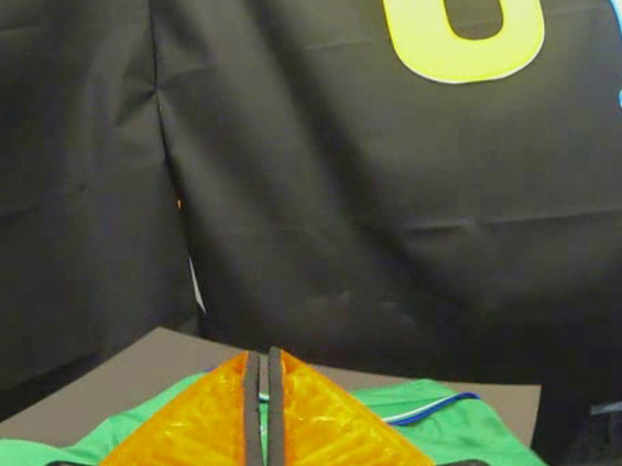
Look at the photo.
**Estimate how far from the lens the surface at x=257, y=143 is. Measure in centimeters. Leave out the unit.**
88.7

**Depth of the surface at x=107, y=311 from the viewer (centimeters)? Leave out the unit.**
82.4

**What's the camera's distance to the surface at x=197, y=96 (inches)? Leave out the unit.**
34.4

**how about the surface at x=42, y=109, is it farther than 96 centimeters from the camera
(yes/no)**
no

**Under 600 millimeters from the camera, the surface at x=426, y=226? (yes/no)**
no

